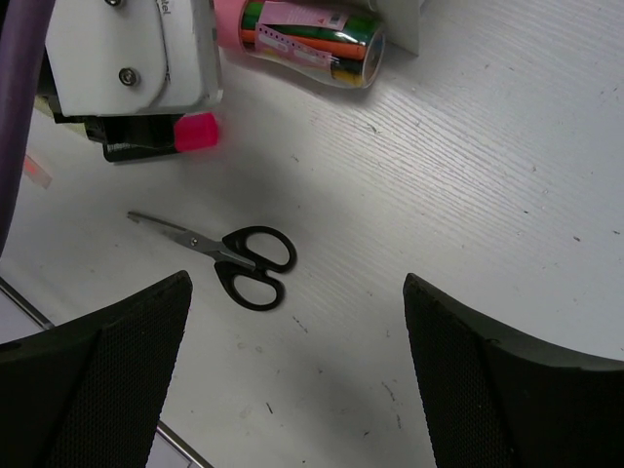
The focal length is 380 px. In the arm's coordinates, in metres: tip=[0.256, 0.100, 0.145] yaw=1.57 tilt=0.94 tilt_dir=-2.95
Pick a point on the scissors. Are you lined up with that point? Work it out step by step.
Scissors: at (235, 260)
Going straight down, the gripper lands at: (351, 267)
Gap right in the picture ~ -0.090 m
Gap up in the picture ~ 0.003 m
Picture right, in the arm's axes = (cos(yaw), sin(yaw)) = (cos(1.57), sin(1.57)) = (0.001, 1.000)
Picture up, in the arm's axes = (-sin(yaw), cos(yaw)) = (-1.000, 0.001)
Move = gap right * picture right + gap up * picture up = -0.090 * (0.001, 1.000) + 0.003 * (-1.000, 0.001) = (-0.003, -0.090) m
Target = tip + move = (0.256, 0.100) + (-0.003, -0.090) = (0.253, 0.010) m
Distance to move = sqrt((-0.003)**2 + (-0.090)**2) = 0.090 m
Lined up (within 0.02 m)? 0.090 >= 0.02, so no
